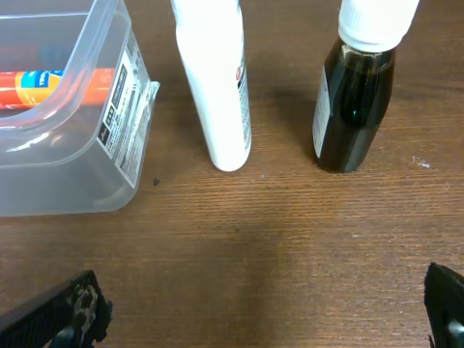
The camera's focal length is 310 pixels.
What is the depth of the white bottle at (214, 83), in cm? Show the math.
True size ≈ 2.9 cm
Opposite edges: (189, 87), (246, 80)
Apparent size = sqrt((246 - 189)^2 + (87 - 80)^2) = 57 px
Depth = focal length * true size / apparent size = 310 * 2.9 / 57 = 15.8 cm
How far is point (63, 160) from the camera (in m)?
0.14
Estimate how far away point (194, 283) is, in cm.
18.1
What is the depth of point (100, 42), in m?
0.15
